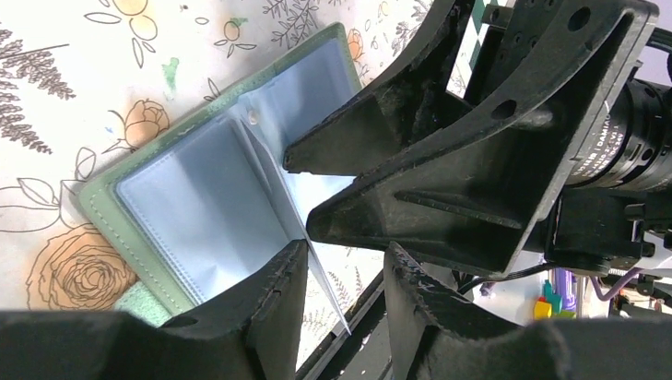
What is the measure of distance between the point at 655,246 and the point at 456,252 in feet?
0.917

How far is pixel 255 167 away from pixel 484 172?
0.332ft

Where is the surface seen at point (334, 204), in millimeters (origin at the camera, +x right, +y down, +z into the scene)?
(0, 5, 139)

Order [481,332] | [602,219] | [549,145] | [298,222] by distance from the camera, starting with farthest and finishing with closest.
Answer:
[602,219] → [298,222] → [549,145] → [481,332]

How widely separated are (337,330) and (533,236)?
10.02 inches

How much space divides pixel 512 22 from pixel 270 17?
10.9 centimetres

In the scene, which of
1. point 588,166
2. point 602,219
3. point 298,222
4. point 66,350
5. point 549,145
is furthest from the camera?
point 602,219

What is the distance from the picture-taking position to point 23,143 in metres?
0.122

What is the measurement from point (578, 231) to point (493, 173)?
27.3 centimetres

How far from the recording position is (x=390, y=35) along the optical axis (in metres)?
0.274

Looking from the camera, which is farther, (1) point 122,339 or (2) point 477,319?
(2) point 477,319

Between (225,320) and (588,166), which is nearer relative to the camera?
(225,320)

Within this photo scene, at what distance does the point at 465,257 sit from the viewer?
0.154 m

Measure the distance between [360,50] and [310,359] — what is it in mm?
192

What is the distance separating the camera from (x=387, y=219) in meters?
0.146

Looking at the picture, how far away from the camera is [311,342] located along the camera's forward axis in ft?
0.764

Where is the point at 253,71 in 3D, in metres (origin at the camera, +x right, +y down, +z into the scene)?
(-0.038, -0.055, 0.186)

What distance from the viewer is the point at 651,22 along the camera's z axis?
11.3cm

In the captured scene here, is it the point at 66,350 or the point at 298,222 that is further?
the point at 298,222

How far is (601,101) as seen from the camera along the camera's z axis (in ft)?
0.400

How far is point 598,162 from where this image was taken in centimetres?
16.7

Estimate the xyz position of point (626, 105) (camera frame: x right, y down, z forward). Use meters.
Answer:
(0.124, -0.036, 0.164)

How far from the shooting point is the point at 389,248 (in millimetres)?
133
